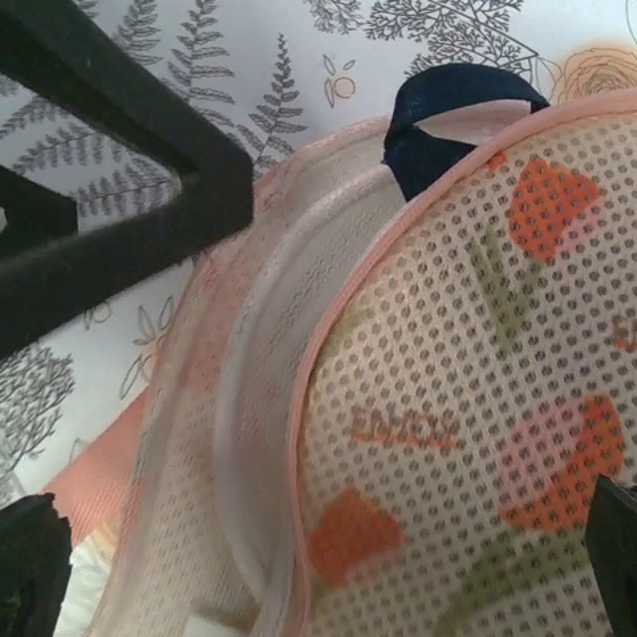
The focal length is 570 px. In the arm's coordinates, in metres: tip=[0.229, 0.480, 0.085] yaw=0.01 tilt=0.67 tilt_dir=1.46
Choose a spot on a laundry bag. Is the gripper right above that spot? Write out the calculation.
Laundry bag: at (605, 312)
Where the gripper would land: (331, 512)
Offset right in the picture ≈ 0.054 m
Offset up in the picture ≈ 0.038 m
Picture right, in the arm's axes = (cos(yaw), sin(yaw)) = (cos(0.01), sin(0.01)) = (1.000, 0.010)
Picture up, in the arm's axes = (-sin(yaw), cos(yaw)) = (-0.010, 1.000)
Move = offset right × picture right + offset up × picture up = 0.054 × (1.000, 0.010) + 0.038 × (-0.010, 1.000) = (0.054, 0.039) m
New position = tip + move = (0.229, 0.480) + (0.054, 0.039) = (0.283, 0.519) m
Distance to move = √(0.054² + 0.039²) = 0.067 m
Lined up (within 0.02 m)? 0.067 ≥ 0.02, so no
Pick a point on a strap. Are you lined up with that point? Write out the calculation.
Strap: at (449, 86)
Where the gripper would land: (331, 512)
Offset right in the picture ≈ 0.025 m
Offset up in the picture ≈ 0.090 m
Picture right, in the arm's axes = (cos(yaw), sin(yaw)) = (cos(0.01), sin(0.01)) = (1.000, 0.010)
Picture up, in the arm's axes = (-sin(yaw), cos(yaw)) = (-0.010, 1.000)
Move = offset right × picture right + offset up × picture up = 0.025 × (1.000, 0.010) + 0.090 × (-0.010, 1.000) = (0.024, 0.090) m
New position = tip + move = (0.229, 0.480) + (0.024, 0.090) = (0.253, 0.570) m
Distance to move = √(0.024² + 0.090²) = 0.093 m
Lined up (within 0.02 m)? 0.093 ≥ 0.02, so no
